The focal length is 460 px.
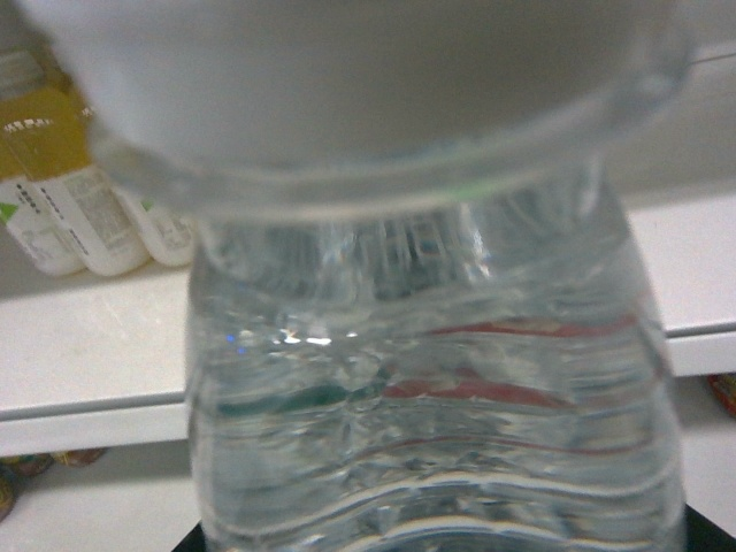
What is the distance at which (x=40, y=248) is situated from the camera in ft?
1.357

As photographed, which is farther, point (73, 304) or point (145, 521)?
point (145, 521)

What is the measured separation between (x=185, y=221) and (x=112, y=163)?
7.3cm

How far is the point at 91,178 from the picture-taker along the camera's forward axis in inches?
14.43

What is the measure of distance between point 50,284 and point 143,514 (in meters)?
0.318

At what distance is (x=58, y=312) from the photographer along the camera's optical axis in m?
0.393

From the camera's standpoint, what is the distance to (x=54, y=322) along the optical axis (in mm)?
383

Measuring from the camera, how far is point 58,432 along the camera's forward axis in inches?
12.01

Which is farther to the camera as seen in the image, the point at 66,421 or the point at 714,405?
the point at 714,405

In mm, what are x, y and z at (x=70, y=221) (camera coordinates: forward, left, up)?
(375, 252, 54)

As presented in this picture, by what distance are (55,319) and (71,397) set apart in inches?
4.52

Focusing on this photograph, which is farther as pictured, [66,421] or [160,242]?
[160,242]

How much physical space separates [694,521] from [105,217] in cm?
42.7

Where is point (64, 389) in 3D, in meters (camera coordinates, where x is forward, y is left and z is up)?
(0.313, 0.214, -0.071)

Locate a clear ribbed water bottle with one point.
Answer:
(426, 381)

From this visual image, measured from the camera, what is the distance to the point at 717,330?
9.59 inches

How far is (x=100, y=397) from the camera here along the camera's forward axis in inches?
11.82

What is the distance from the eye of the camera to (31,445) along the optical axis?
0.313 m
